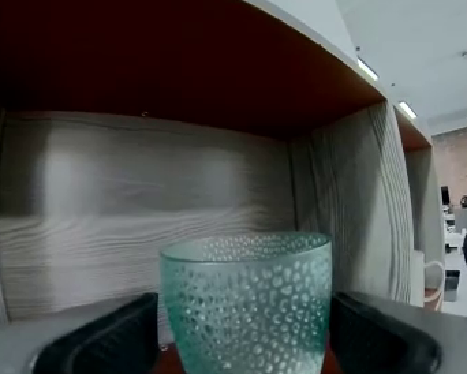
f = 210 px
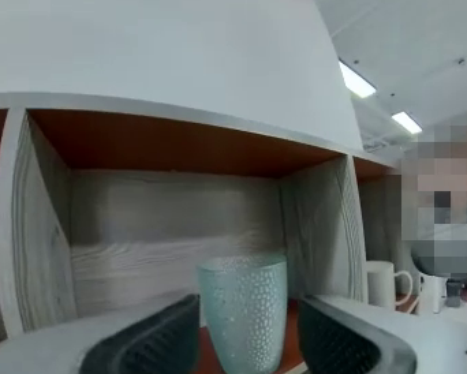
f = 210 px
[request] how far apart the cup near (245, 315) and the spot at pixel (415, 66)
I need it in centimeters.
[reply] 328
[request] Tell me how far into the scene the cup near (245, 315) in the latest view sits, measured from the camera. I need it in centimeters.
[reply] 14
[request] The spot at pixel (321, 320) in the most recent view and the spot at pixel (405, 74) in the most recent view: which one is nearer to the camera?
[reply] spot at pixel (321, 320) in the most recent view
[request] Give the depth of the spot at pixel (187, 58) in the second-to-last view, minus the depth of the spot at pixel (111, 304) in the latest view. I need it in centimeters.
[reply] -8
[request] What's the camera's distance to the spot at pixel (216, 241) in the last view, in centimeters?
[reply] 27
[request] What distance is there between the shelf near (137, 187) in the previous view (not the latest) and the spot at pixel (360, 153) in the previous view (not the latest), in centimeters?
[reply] 21
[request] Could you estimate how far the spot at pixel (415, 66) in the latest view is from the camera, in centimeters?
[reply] 184
